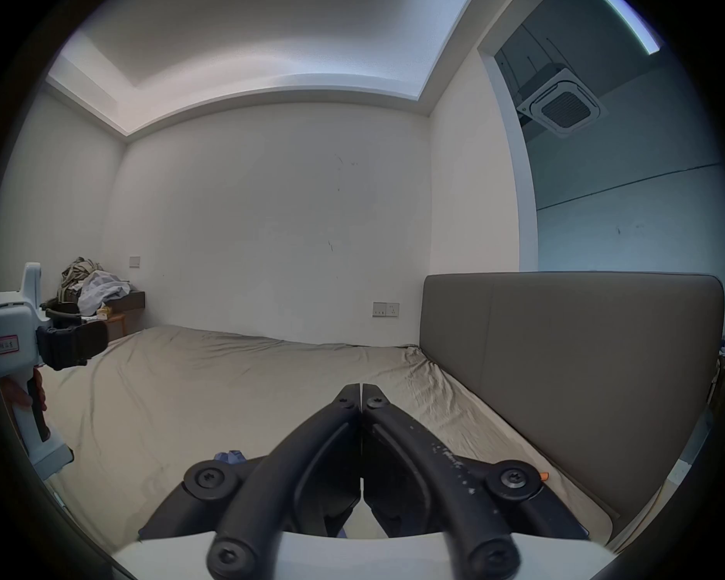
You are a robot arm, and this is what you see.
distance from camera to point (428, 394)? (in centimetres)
79.2cm
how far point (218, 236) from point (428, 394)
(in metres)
1.587m
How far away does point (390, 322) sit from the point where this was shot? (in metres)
1.441m
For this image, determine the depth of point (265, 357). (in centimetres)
105.2cm
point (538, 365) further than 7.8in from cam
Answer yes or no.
Yes
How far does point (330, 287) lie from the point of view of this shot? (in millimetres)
1395mm
